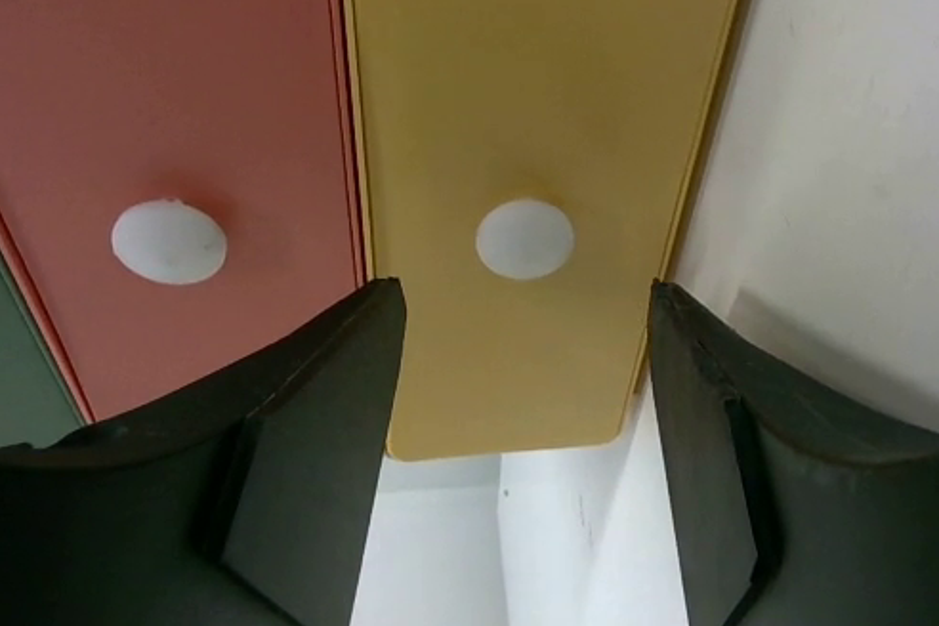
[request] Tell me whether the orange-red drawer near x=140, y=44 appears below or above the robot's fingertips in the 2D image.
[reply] Above.
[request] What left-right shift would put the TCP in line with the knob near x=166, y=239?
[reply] Left: 7.0 centimeters.
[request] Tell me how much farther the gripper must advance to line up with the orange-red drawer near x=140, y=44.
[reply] Approx. 2.1 centimeters.
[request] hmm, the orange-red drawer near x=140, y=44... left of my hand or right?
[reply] Left.
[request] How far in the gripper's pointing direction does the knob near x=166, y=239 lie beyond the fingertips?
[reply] Approx. 0.9 centimeters.
